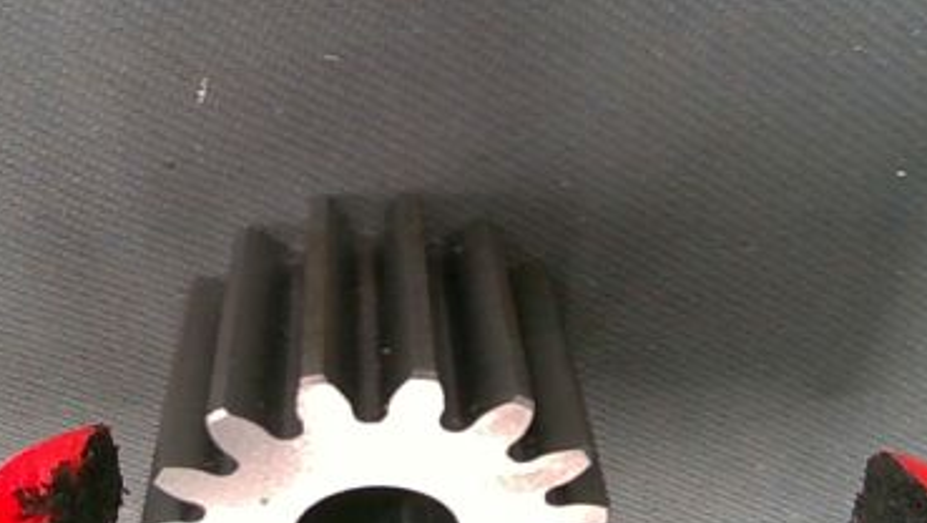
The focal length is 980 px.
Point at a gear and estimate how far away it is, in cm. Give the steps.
Location: (375, 473)
Edges: (169, 394), (599, 475)
Apparent size = √((599 − 169)² + (475 − 394)²) = 438 px
Physical size ≈ 3.7 cm
Depth = focal length × physical size ÷ apparent size = 980 × 3.7 ÷ 438 = 8.3 cm
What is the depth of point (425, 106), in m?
0.088
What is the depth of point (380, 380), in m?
0.077
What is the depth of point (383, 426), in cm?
7.4
